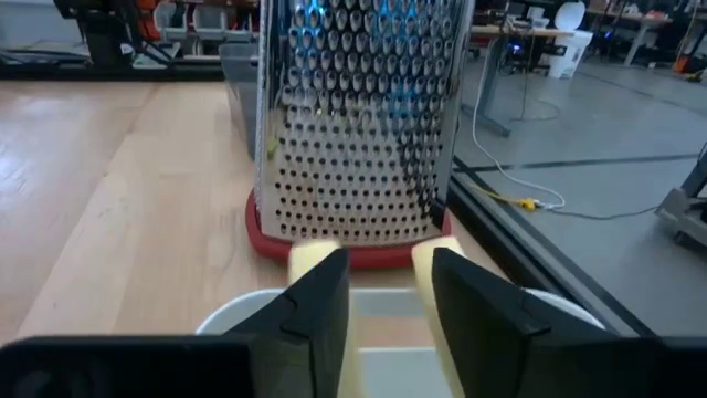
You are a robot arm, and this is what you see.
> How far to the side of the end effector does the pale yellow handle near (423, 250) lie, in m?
right: 0.013
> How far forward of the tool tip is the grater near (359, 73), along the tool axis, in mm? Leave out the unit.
108
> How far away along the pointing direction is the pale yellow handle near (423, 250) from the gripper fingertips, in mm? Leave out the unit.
16
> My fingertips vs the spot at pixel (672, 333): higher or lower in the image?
Higher
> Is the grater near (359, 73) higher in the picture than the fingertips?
Yes
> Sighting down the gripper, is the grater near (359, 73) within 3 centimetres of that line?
No
